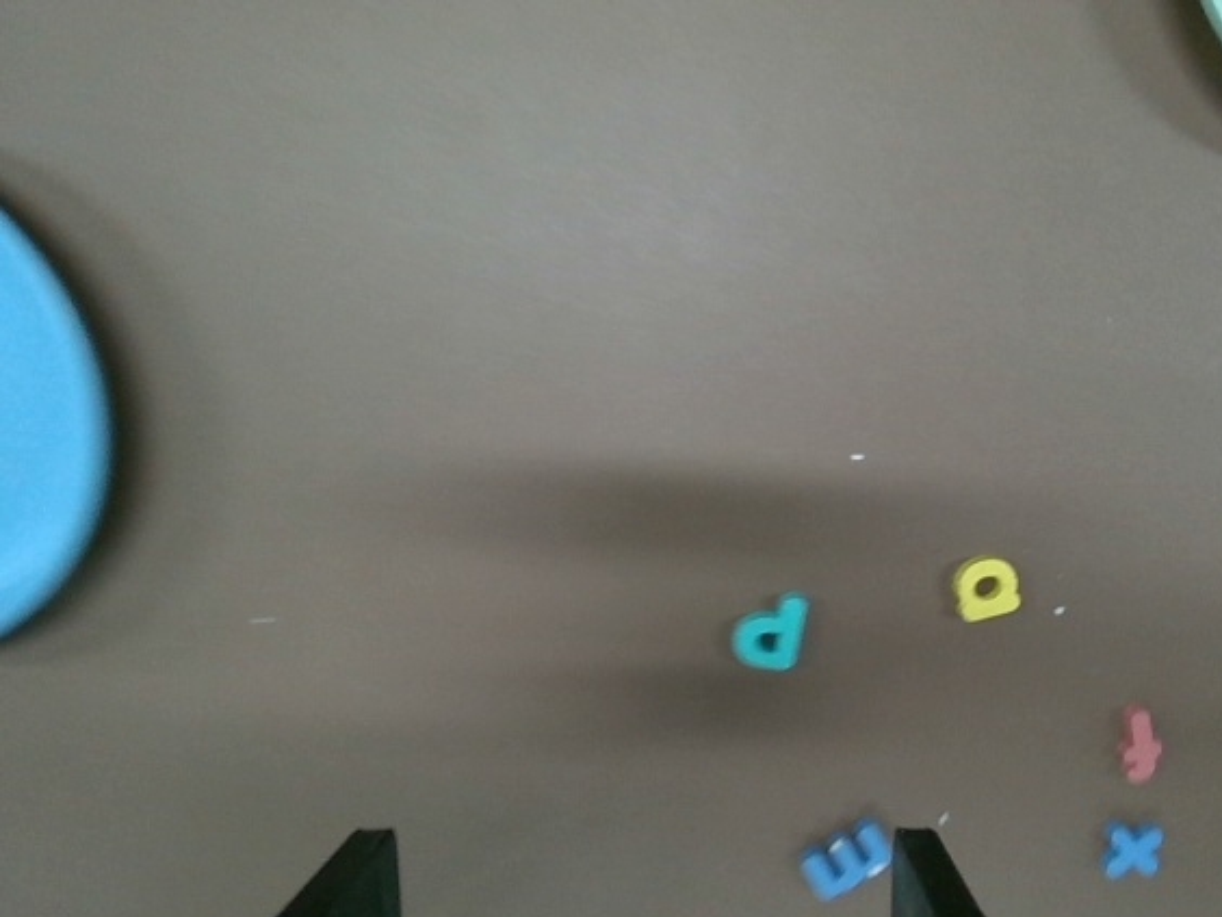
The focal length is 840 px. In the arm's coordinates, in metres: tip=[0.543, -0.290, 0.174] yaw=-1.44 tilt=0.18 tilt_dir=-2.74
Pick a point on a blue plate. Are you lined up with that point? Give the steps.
Blue plate: at (55, 412)
Going straight down, the gripper lands at: (652, 567)
Gap right in the image ≈ -0.218 m
Gap up in the image ≈ 0.068 m
Image right, in the arm's axes = (cos(yaw), sin(yaw)) = (cos(-1.44), sin(-1.44)) = (0.130, -0.991)
Image up, in the arm's axes = (-sin(yaw), cos(yaw)) = (0.991, 0.130)
Move = gap right * image right + gap up * image up = -0.218 * (0.130, -0.991) + 0.068 * (0.991, 0.130) = (0.039, 0.225) m
Target = tip + move = (0.543, -0.290) + (0.039, 0.225) = (0.582, -0.065) m
Length of the move = sqrt(0.039^2 + 0.225^2) = 0.228 m
Lined up (within 0.02 m)? 0.228 >= 0.02, so no
